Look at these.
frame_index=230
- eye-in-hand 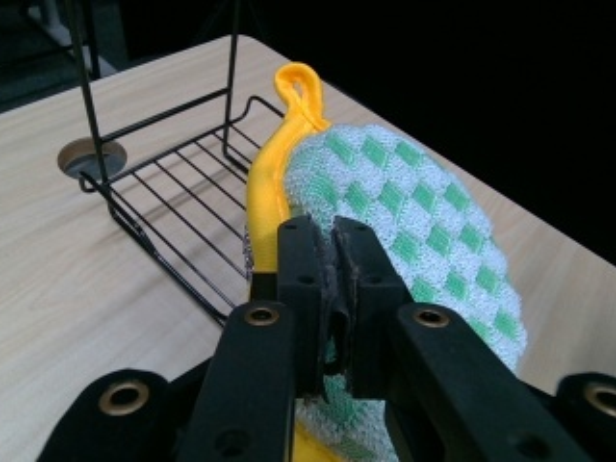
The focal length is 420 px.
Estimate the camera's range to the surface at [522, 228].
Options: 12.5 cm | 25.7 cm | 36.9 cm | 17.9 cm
36.9 cm
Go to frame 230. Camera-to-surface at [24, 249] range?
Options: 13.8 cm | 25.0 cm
25.0 cm
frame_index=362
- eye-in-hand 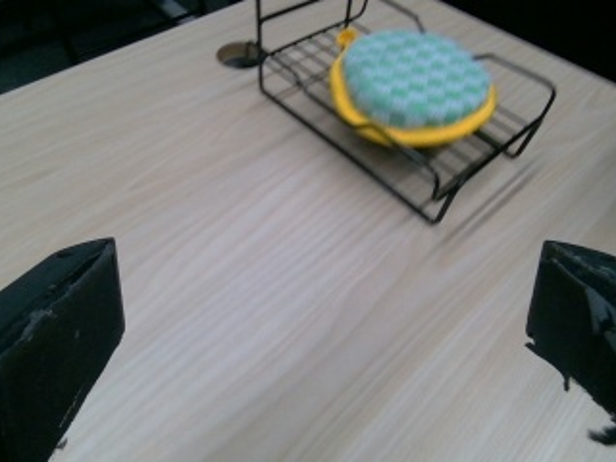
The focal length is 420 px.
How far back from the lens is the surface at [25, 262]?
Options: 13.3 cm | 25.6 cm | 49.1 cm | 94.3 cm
25.6 cm
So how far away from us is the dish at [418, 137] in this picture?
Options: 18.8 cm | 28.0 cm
28.0 cm
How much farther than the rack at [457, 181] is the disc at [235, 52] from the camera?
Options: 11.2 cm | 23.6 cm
11.2 cm
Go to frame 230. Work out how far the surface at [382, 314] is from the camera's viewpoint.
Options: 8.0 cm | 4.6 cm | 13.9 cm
8.0 cm
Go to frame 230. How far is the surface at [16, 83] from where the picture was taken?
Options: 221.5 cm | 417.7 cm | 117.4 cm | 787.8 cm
117.4 cm
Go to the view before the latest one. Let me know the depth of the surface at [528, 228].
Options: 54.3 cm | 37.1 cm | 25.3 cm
37.1 cm
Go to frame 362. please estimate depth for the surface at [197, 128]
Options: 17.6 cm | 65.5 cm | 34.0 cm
34.0 cm
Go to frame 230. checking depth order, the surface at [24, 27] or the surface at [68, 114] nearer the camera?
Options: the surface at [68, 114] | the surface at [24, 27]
the surface at [68, 114]
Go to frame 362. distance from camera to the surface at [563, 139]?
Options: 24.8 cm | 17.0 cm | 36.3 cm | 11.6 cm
36.3 cm
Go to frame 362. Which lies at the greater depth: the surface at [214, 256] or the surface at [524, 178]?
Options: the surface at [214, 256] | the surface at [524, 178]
the surface at [524, 178]
